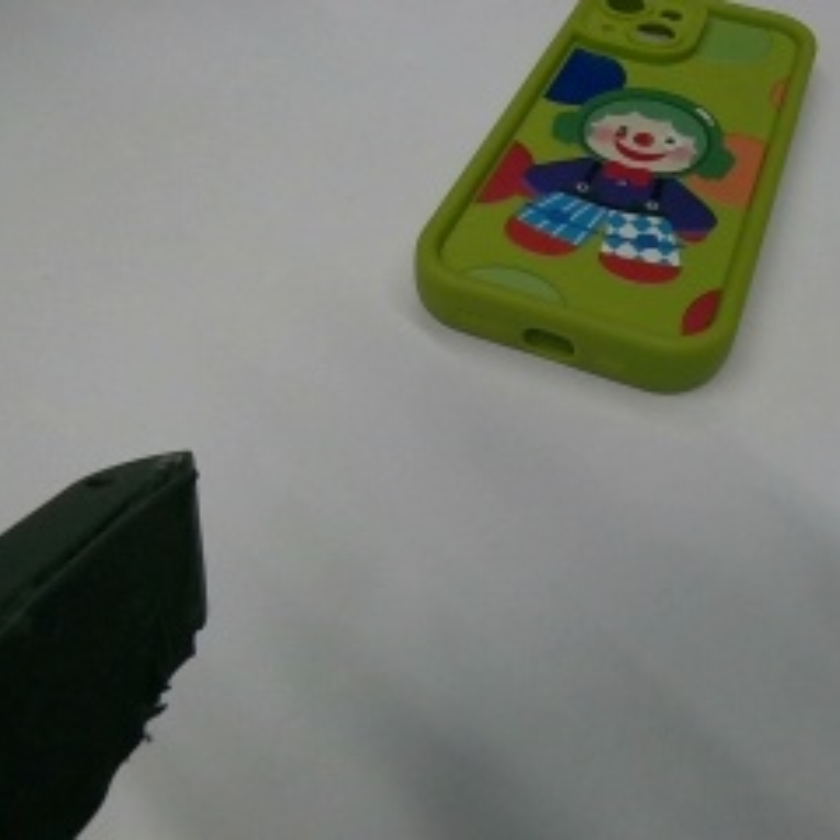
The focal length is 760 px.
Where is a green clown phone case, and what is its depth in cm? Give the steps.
Position in the image: (593, 236)
Edge pixels: (488, 138), (768, 217)
Span in the image = sqrt((768 - 488)^2 + (217 - 138)^2) = 291 px
Real span: about 7.4 cm
Distance from the camera = focal length * real span / span in the image = 760 * 7.4 / 291 = 19.3 cm
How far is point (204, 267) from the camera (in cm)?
19.1
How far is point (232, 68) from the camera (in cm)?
24.1
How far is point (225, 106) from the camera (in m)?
0.23
